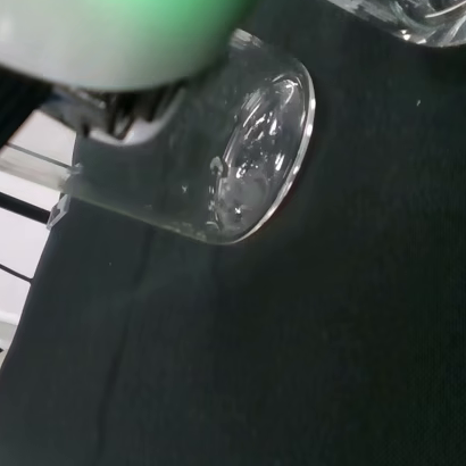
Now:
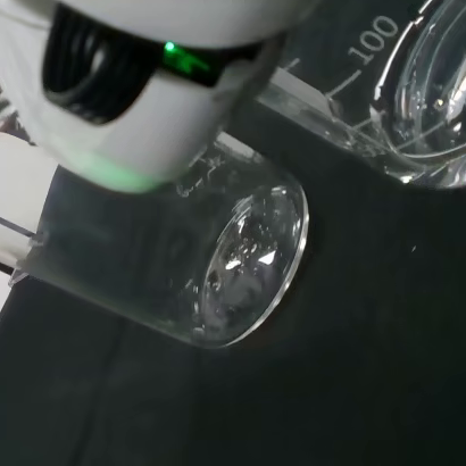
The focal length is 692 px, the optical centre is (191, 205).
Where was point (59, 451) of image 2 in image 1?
[100, 367]
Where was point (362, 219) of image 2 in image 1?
[365, 89]
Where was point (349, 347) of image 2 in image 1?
[356, 213]
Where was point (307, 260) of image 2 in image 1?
[314, 141]
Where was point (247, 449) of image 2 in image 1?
[266, 329]
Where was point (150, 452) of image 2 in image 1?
[180, 351]
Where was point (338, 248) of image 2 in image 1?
[343, 122]
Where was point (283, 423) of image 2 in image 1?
[298, 298]
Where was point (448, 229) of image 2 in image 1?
[448, 77]
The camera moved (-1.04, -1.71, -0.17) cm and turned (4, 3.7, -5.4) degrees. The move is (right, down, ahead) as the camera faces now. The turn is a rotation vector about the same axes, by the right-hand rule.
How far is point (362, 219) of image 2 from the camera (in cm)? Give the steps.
Match in image 1: (365, 89)
Lens distortion: small
Corrected for the turn = (365, 89) rotated by (-4, -3.7, 5.4) degrees = (325, 154)
Parallax in y = 154 - 219 = -65 px
Pixels from centre = 154 - 205 = -51 px
Depth = (focal length · move down - pixels from centre · move ahead) / parallax = (692 · (-1.71) - (-51) · (-0.17)) / (-65) = (-1183.32 - 8.67) / (-65) = -1191.99 / (-65) = 18.3 cm
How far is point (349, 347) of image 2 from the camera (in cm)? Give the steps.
Match in image 1: (356, 213)
Lens distortion: small
Corrected for the turn = (356, 213) rotated by (-4, -3.7, 5.4) degrees = (306, 274)
Parallax in y = 274 - 347 = -73 px
Pixels from centre = 274 - 205 = 69 px
Depth = (focal length · move down - pixels from centre · move ahead) / parallax = (692 · (-1.71) - 69 · (-0.17)) / (-73) = (-1183.32 - (-11.73)) / (-73) = -1171.59 / (-73) = 16.0 cm
